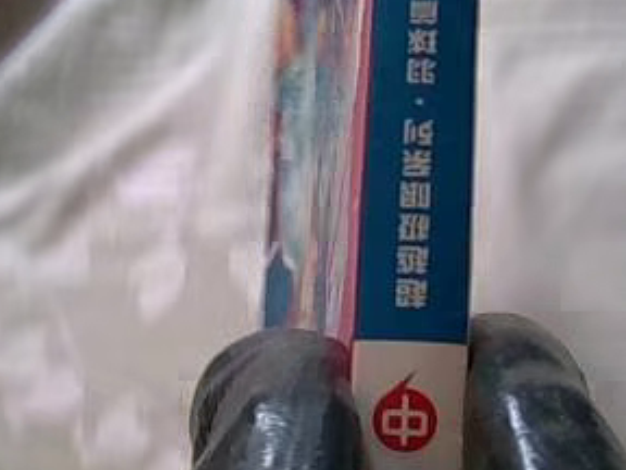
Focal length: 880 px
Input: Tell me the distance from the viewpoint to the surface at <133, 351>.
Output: 28.9 centimeters
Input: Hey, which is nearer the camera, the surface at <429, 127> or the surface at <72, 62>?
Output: the surface at <429, 127>
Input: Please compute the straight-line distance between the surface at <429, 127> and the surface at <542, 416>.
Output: 3.3 centimeters
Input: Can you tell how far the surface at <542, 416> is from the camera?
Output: 7.2 centimeters
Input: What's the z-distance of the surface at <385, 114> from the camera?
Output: 9.1 centimeters
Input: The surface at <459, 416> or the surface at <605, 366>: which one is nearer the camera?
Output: the surface at <459, 416>
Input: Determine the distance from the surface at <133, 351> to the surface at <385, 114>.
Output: 21.5 centimeters
